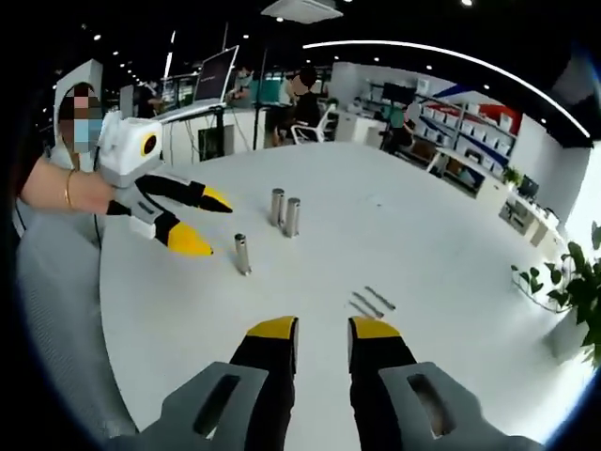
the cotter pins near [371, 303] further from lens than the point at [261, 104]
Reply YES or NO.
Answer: NO
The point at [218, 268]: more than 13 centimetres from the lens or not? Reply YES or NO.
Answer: YES
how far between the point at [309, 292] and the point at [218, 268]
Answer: ~12.8 centimetres
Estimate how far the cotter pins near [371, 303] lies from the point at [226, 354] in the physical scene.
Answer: ~18.7 centimetres
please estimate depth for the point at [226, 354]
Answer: ~16.1 centimetres
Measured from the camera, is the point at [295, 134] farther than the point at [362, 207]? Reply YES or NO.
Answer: YES
